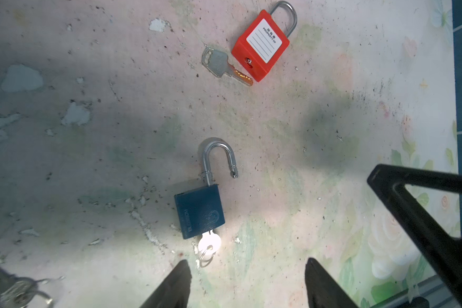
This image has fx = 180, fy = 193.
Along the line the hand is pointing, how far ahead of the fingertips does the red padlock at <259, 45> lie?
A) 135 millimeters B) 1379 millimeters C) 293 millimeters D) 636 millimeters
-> A
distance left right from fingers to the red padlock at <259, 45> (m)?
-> right by 0.016 meters
